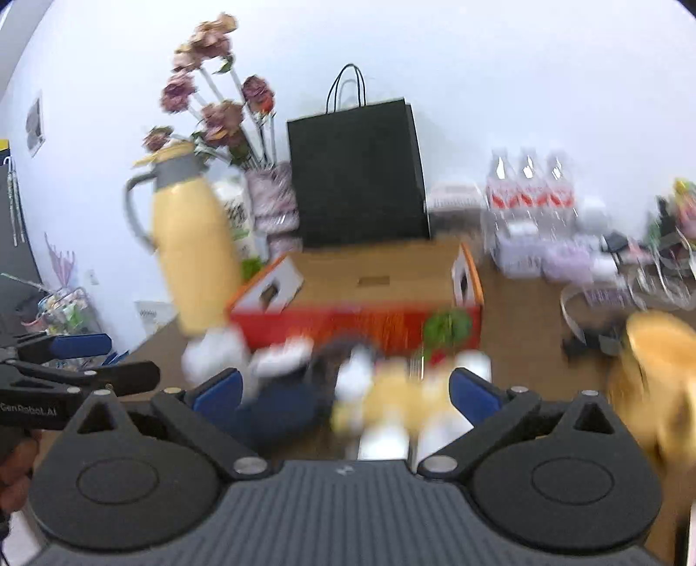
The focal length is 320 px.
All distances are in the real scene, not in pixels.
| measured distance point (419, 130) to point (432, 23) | 249 millimeters. |
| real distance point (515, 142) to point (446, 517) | 680 millimeters. |
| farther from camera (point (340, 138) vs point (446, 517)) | Point (340, 138). |
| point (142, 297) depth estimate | 1176 millimeters. |
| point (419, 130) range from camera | 599 millimeters. |
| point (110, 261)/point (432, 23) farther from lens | Point (110, 261). |
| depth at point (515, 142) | 539 millimeters. |
